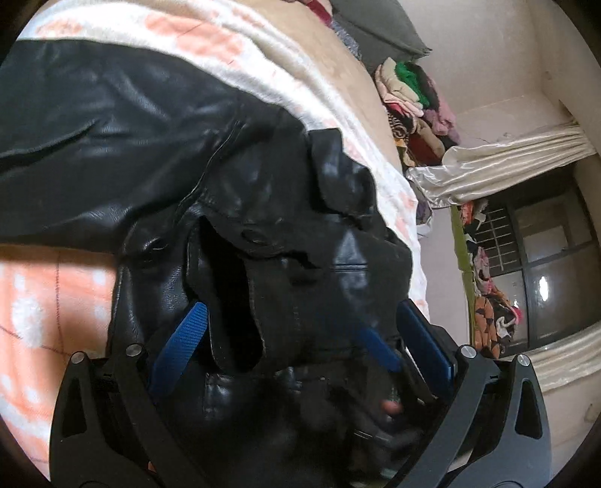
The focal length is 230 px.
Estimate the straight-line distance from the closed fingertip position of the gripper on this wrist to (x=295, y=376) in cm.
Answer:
9.1

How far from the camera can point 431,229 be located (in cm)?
164.2

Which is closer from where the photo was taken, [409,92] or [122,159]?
[122,159]

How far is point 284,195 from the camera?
218 millimetres

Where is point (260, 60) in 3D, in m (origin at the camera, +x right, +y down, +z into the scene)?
(-0.060, -0.270, 0.269)

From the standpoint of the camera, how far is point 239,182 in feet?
0.570

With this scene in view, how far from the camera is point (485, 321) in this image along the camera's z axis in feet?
4.348

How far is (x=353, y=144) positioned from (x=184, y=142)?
0.423m

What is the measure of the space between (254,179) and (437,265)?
1941 millimetres

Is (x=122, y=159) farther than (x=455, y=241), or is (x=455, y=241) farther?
(x=455, y=241)

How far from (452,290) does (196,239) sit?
1962 mm

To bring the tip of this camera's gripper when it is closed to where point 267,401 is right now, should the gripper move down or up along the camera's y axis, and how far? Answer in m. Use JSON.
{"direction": "down", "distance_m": 0.085}

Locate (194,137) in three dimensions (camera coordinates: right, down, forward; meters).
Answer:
(-0.068, -0.066, 0.129)

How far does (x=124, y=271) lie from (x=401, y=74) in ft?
6.117

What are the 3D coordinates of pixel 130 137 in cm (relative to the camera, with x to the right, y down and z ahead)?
(-10.0, -6.0, 10.0)

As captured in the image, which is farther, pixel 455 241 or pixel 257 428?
pixel 455 241

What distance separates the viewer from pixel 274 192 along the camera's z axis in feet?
0.681

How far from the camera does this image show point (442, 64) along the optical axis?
137.1 centimetres

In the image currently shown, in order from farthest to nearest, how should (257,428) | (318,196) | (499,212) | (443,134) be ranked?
(499,212), (443,134), (318,196), (257,428)

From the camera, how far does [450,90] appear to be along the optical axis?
1.609m

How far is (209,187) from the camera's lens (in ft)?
0.494

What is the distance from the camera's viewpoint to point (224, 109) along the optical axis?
15.2cm

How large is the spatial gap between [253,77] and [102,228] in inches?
10.34

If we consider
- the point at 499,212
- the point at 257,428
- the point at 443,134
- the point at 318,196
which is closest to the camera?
the point at 257,428

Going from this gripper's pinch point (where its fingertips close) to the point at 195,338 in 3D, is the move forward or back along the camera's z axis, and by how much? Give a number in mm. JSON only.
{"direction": "back", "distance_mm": 36}

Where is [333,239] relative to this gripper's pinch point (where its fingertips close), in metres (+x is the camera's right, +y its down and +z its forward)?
(0.035, -0.035, 0.110)

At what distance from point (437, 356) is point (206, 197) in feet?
0.515
